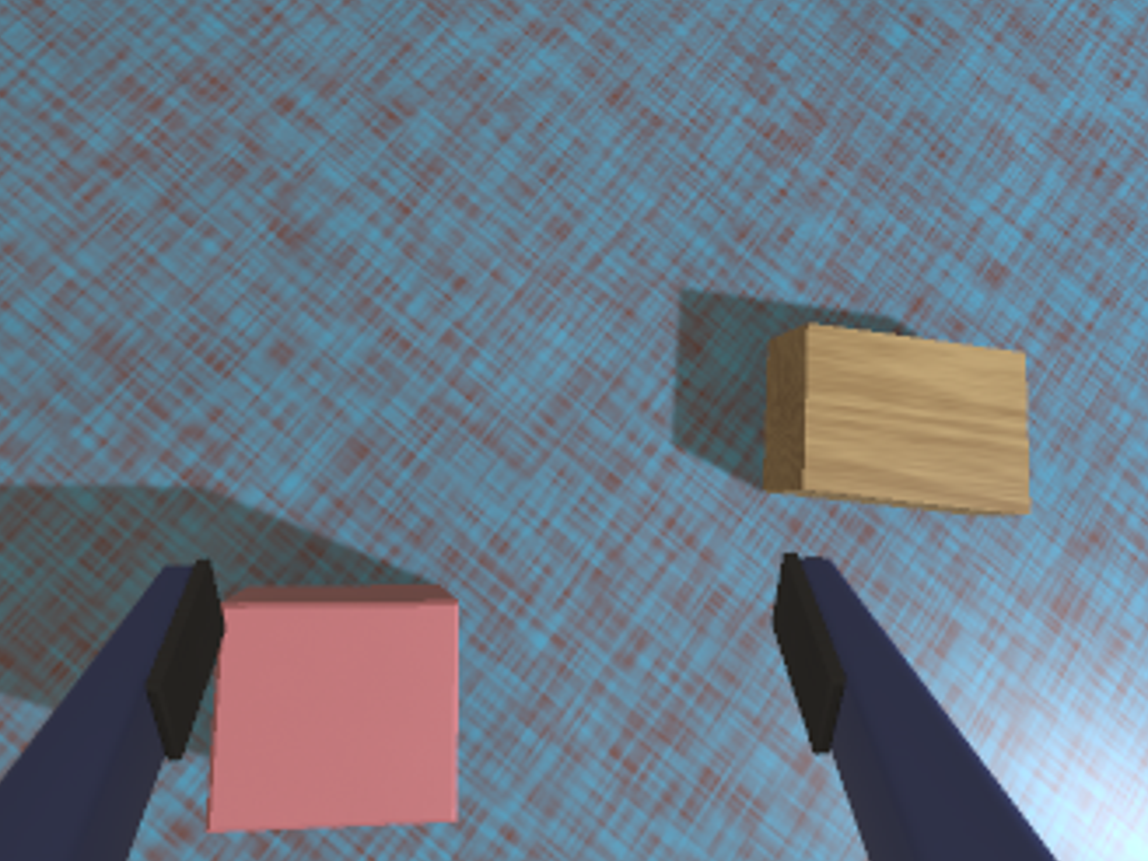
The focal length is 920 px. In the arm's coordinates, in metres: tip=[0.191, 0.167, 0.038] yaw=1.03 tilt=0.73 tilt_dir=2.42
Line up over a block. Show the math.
Block: pixel (334, 708)
Spot straight below the gripper: (434, 556)
Offset right in the image ~ -0.021 m
Offset up in the image ~ -0.024 m
Image right, in the arm's axes = (cos(yaw), sin(yaw)) = (cos(1.03), sin(1.03)) = (0.515, 0.857)
Image up, in the arm's axes = (-sin(yaw), cos(yaw)) = (-0.857, 0.515)
Move = offset right * image right + offset up * image up = -0.021 * (0.515, 0.857) + (-0.024) * (-0.857, 0.515) = (0.010, -0.030) m
Goal = tip + move = (0.191, 0.167) + (0.010, -0.030) = (0.201, 0.137) m
Length of the move = sqrt(0.010**2 + (-0.030)**2) = 0.032 m
Lined up already (within 0.02 m)? 0.032 >= 0.02, so no
